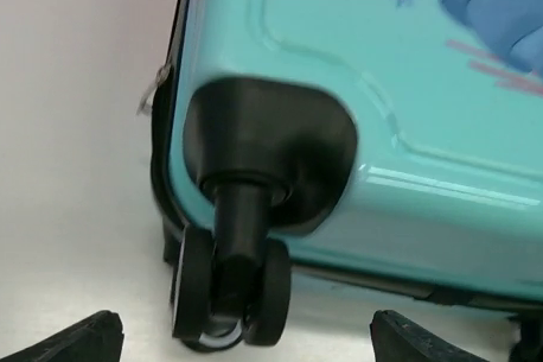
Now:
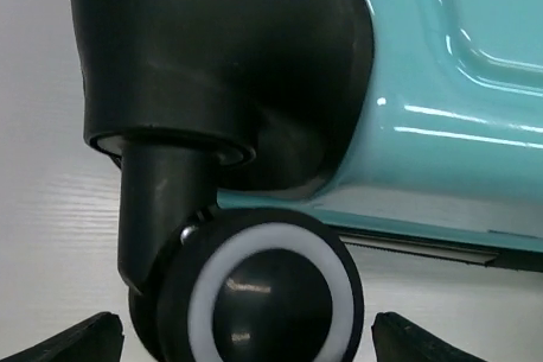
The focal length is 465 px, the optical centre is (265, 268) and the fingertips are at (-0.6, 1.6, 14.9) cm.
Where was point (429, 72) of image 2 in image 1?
[385, 153]
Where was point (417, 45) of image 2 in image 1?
[379, 140]
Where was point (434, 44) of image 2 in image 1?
[387, 139]
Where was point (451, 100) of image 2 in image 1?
[398, 167]
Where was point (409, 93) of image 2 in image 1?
[376, 162]
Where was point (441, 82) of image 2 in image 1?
[392, 158]
